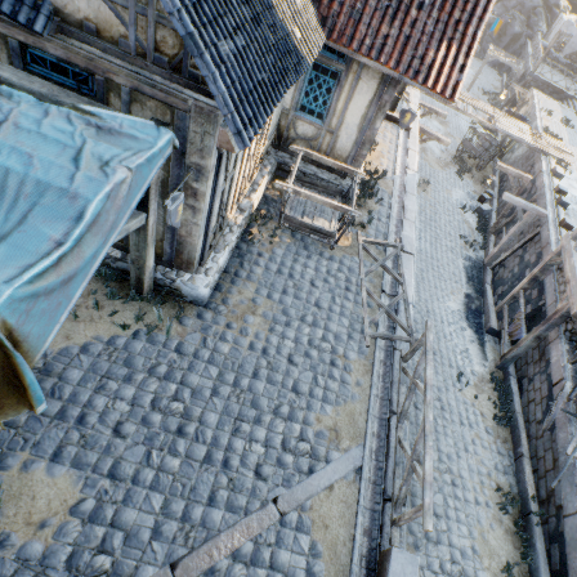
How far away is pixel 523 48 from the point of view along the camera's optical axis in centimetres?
3941

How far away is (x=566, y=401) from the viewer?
843 centimetres

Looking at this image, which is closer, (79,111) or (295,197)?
(79,111)

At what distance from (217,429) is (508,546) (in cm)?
626

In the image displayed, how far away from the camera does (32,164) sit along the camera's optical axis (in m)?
4.23

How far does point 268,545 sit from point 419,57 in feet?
30.7

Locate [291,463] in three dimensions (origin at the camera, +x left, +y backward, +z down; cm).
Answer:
(-8, -612, 261)

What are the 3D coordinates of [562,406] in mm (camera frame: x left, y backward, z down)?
(-6140, -8471, 2642)

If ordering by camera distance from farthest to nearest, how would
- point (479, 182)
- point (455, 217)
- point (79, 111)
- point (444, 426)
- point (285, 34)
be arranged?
point (479, 182), point (455, 217), point (444, 426), point (285, 34), point (79, 111)

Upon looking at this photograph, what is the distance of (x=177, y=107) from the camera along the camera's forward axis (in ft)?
17.5

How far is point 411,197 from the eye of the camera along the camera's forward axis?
1193 cm

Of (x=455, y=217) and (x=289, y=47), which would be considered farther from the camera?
(x=455, y=217)

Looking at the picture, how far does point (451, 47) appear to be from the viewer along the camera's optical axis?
336 inches

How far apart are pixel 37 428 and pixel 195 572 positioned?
2.70 m

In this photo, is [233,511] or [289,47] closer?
[233,511]

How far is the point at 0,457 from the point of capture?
535 centimetres

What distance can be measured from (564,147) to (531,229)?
831cm

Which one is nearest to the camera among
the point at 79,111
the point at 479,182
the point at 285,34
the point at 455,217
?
the point at 79,111

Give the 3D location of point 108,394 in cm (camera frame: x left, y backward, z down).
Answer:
(249, -615, 152)

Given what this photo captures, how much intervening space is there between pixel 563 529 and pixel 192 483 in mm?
6951

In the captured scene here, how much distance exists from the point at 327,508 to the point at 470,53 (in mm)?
9257

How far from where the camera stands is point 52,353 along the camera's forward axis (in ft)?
20.8

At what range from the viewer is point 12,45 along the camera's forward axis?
17.6 feet
